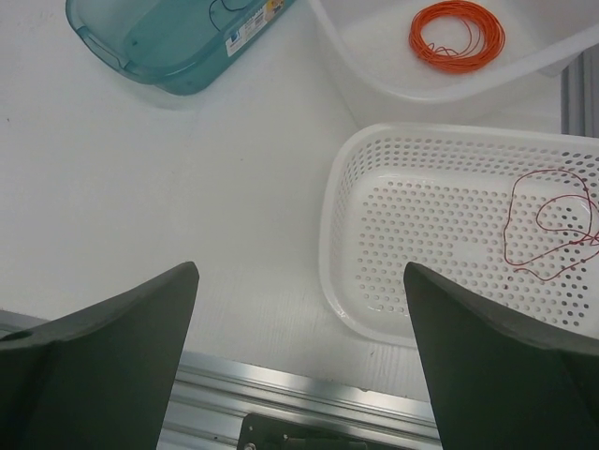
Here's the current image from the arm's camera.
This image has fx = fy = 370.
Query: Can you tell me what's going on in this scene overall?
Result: Two dark gripper fingers reach in from the bottom over a pale work surface with a metal rail along its near edge. Plastic containers sit towards the top and right: a teal one with a label, a white one and a perforated white one. Thin wires or cords lie inside them, some neatly coiled and others loose.
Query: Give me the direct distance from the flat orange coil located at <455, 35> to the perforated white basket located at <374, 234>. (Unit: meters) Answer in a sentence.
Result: Measured in 3D, the distance from the flat orange coil located at <455, 35> to the perforated white basket located at <374, 234> is 0.339 m.
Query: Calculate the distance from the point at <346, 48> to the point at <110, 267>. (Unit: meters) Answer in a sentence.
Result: The point at <110, 267> lies at a distance from the point at <346, 48> of about 0.394 m.
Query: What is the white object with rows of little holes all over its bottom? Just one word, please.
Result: Basket
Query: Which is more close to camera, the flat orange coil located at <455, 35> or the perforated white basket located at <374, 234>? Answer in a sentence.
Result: Between the flat orange coil located at <455, 35> and the perforated white basket located at <374, 234>, the one that comes first in depth is the perforated white basket.
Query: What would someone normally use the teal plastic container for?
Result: Holding or storing small items
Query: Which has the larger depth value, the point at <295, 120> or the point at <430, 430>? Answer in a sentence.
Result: Checking the point at <295, 120> against the point at <430, 430>, the farther from the camera turns out to be the point at <295, 120>.
